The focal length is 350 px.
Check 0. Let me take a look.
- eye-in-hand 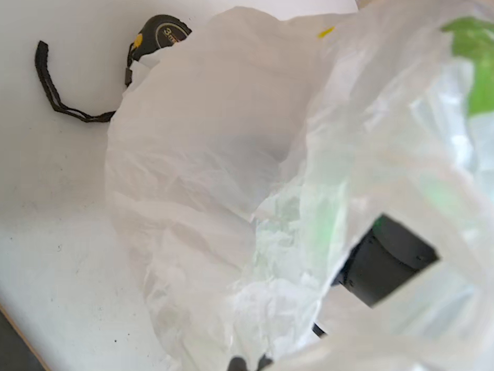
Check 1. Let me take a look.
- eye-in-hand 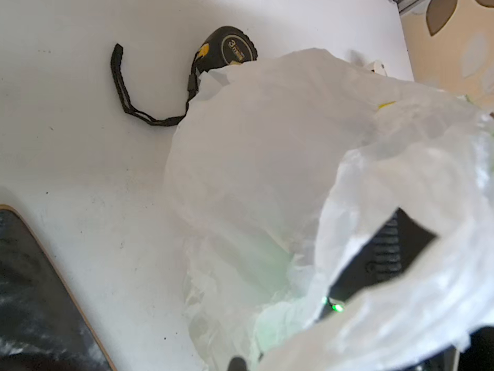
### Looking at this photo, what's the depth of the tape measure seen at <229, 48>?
0.350 meters.

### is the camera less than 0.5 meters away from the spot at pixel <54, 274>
Yep.

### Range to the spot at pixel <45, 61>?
0.279 meters.

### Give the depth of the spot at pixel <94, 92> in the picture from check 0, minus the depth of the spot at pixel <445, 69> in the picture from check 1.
-0.369 meters.

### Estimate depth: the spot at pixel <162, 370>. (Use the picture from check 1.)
0.284 meters.

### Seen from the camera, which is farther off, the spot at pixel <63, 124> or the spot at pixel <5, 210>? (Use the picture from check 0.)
The spot at pixel <63, 124>.

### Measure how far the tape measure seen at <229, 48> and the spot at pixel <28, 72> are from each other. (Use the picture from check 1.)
0.177 meters.

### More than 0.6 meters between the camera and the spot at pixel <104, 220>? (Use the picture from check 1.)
Nope.

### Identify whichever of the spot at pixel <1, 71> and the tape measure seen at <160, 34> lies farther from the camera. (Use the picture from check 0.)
The tape measure seen at <160, 34>.

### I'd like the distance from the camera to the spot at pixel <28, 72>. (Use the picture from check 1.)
0.269 meters.

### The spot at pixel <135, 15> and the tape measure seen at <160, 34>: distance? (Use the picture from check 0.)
0.059 meters.

